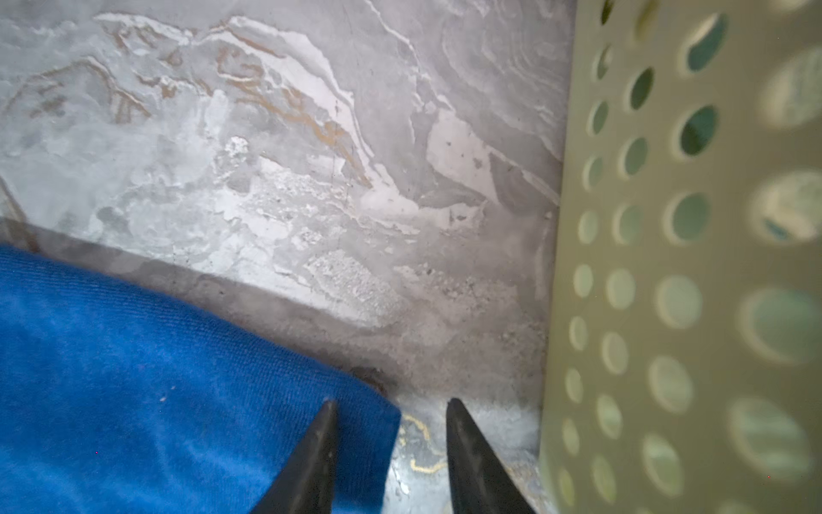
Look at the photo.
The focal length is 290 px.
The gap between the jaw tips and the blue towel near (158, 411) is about 3.4 in.
